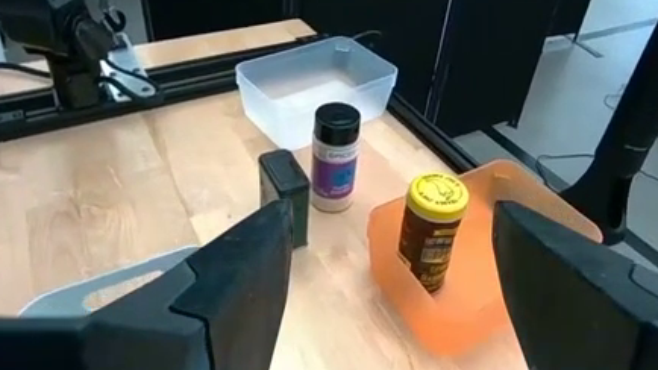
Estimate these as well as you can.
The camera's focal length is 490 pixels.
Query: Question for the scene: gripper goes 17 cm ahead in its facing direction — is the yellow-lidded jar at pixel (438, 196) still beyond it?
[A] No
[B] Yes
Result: B
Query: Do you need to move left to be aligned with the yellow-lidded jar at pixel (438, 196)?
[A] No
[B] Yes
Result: A
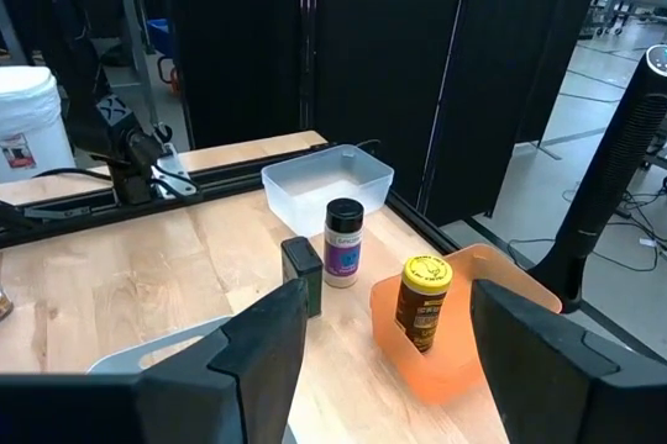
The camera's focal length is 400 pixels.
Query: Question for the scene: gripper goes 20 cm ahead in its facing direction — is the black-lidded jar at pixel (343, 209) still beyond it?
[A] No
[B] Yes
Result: B
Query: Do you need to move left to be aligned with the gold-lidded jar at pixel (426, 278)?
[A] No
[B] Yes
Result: A
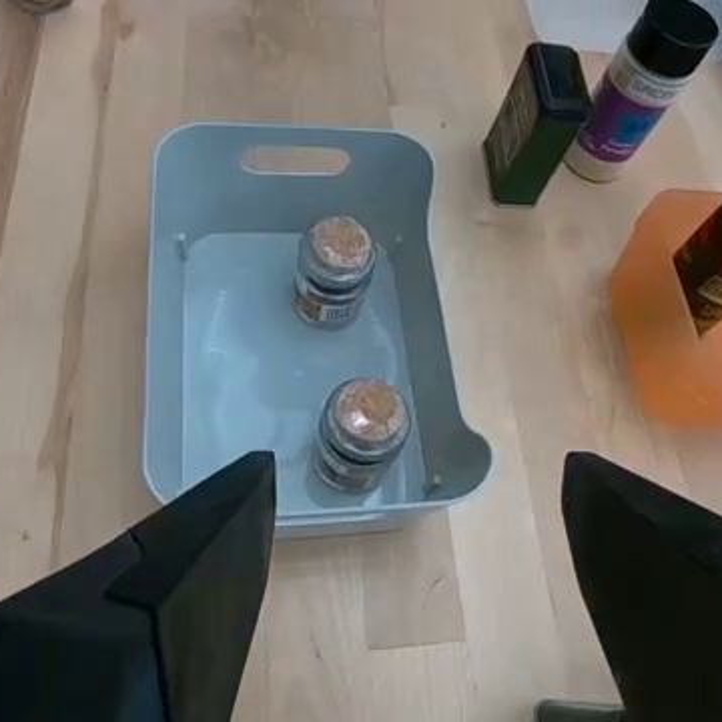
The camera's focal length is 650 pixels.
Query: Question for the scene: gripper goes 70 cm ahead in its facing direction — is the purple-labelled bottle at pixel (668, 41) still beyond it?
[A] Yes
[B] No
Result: B
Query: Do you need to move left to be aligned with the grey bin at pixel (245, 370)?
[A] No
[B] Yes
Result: B
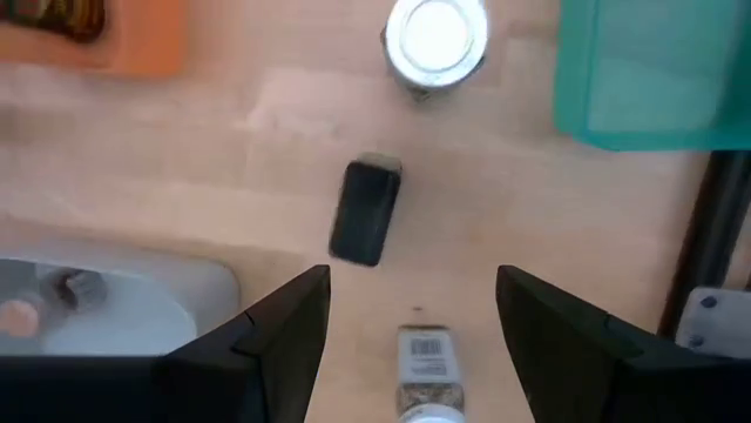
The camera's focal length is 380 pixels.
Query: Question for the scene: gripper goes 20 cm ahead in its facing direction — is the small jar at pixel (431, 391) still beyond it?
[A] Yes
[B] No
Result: B
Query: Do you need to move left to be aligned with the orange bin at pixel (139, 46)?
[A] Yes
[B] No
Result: A
